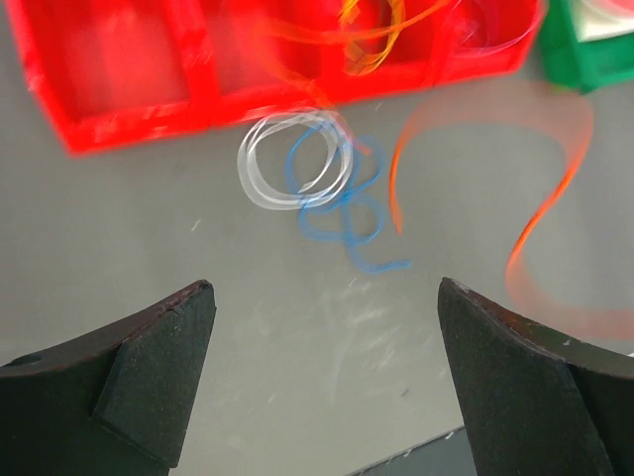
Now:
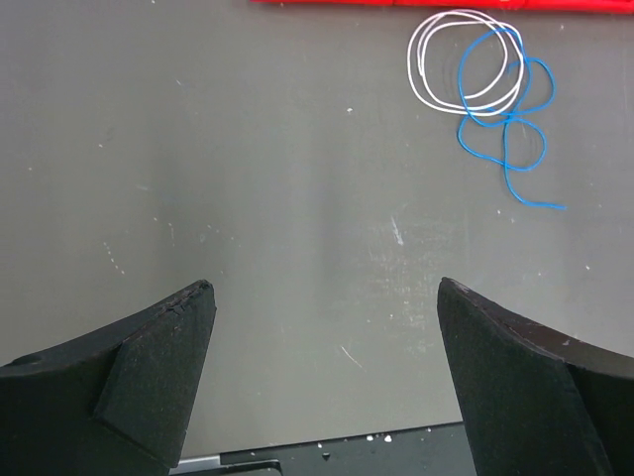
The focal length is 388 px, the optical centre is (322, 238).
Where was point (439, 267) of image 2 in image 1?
[307, 347]
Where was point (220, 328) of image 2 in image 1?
hidden
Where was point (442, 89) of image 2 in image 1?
[276, 189]
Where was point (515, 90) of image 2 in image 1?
[345, 173]
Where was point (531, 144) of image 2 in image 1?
[368, 216]
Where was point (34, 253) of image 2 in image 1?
out of view
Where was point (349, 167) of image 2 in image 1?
[203, 279]
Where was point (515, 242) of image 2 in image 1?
[371, 305]
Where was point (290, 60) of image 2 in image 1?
[129, 197]
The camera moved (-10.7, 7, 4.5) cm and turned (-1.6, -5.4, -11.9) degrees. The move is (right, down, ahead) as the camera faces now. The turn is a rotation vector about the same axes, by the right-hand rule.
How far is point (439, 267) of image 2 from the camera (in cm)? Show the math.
Match in image 1: (307, 347)
Lens distortion: small
Without the rotation = (307, 347) rotated by (1.6, 5.4, 11.9) degrees = (322, 334)
Shift in x = 322 - 439 = -117 px
Pixels from centre = 322 - 322 = 0 px
Depth = (focal length * move right - pixels from centre * move ahead) / shift = (388 * (-10.7) - 0 * 4.5) / (-117) = (-4151.6 - 0) / (-117) = -4151.6 / (-117) = 35.5 cm
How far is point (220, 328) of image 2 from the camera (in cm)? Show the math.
Match in image 1: hidden, so can't triangulate
Estimated depth: about 31.8 cm
